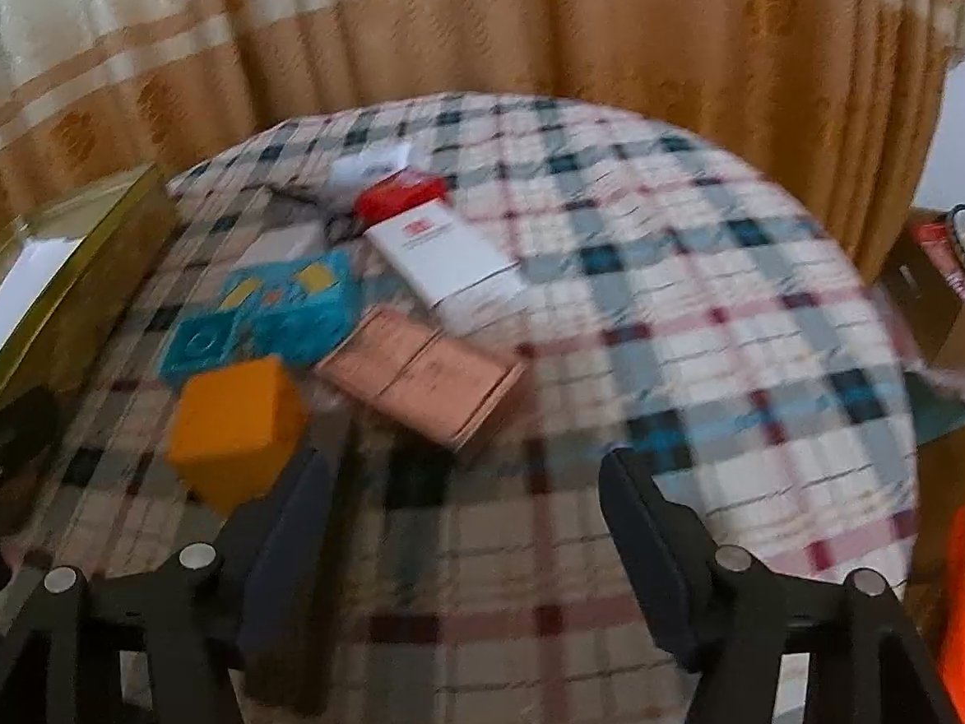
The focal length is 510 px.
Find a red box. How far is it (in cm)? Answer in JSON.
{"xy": [399, 193], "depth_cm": 25.9}
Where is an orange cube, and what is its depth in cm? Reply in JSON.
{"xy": [234, 432], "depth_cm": 14.2}
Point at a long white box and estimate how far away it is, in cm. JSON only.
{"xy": [448, 259], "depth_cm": 21.3}
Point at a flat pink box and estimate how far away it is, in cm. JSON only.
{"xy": [424, 382], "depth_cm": 17.7}
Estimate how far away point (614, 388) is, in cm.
17.7
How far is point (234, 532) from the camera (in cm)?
7.5
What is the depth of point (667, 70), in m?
0.526
